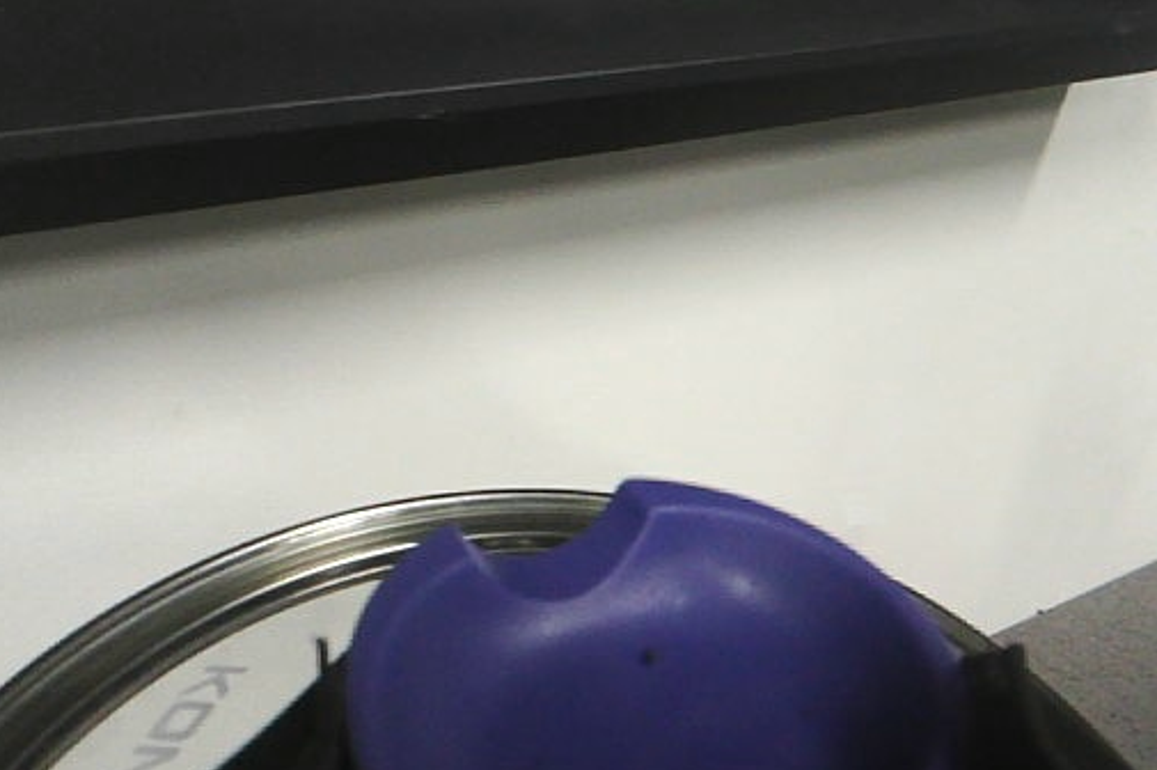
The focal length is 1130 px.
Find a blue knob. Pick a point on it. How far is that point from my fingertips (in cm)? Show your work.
Where the fingertips would meet: at (680, 729), depth ≈ 11.6 cm
Blue knob: at (660, 739), depth ≈ 11.0 cm
Forward = object depth − fingertip depth = 11.0 − 11.6 = -0.6 cm
Right of the fingertips ≈ -0.2 cm
Down from the fingertips ≈ -0.1 cm
Straight-line distance = √(forward² + right² + down²) = √((-0.6)² + (-0.2)² + (-0.1)²) = 0.6 cm
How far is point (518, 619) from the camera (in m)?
0.115
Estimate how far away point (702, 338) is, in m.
0.429
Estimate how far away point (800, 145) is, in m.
0.423
